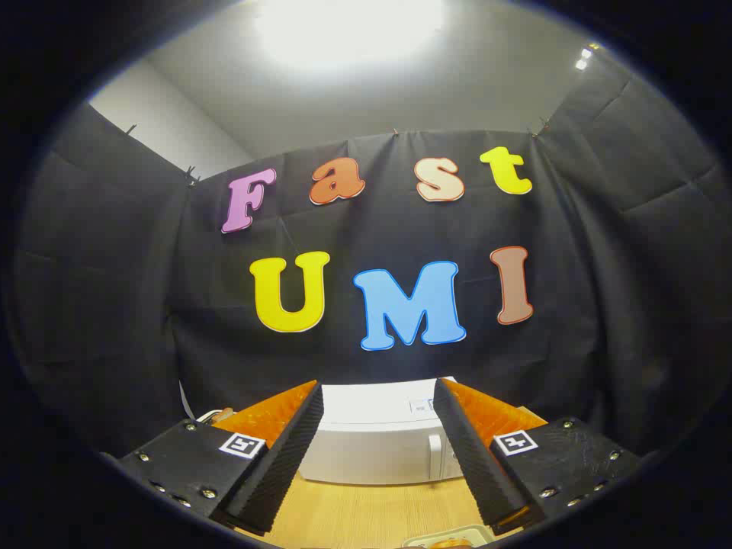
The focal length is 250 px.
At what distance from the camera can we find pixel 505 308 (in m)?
0.721

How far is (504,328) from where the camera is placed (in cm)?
71.4

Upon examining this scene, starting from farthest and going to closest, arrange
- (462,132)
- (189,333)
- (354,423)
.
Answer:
(462,132) > (189,333) > (354,423)

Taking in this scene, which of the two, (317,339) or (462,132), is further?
(462,132)

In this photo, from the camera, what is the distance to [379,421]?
15.84 inches

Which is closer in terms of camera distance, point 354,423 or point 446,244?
point 354,423

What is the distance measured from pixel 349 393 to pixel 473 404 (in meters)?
0.551

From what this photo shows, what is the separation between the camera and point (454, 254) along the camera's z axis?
2.524ft

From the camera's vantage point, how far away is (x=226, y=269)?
0.865 meters

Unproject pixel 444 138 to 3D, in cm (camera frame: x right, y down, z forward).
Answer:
(33.8, -70.1, 91.7)

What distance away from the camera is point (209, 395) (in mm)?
757

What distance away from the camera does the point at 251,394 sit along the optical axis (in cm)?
76.1

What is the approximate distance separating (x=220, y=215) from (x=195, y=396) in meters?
0.904

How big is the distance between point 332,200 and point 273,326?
1.833 ft

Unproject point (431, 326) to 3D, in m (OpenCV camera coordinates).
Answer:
(0.199, 0.184, 0.733)

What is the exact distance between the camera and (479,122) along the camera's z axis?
172.9 centimetres

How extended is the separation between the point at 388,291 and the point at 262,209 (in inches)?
24.75
